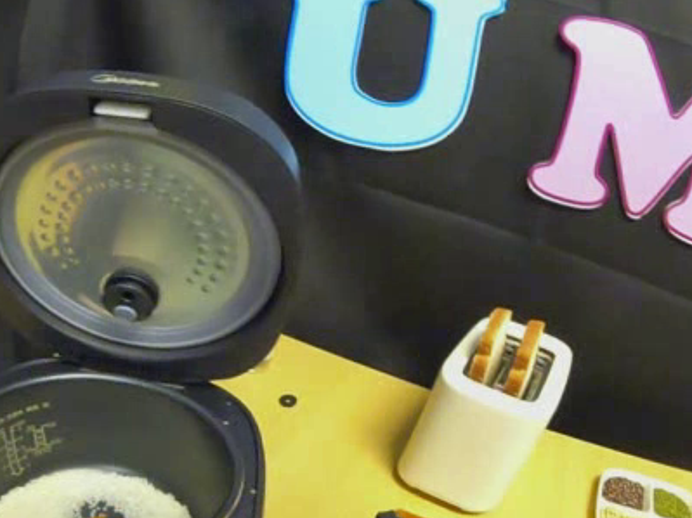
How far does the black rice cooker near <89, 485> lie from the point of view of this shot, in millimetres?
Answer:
393 mm
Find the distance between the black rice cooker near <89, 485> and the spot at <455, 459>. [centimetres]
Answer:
35.4 cm
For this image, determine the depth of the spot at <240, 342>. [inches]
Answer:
15.6 in
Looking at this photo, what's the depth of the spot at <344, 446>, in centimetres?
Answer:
62.1 cm
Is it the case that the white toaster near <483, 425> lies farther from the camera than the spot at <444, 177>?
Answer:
No
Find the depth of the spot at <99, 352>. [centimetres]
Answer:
39.5 cm
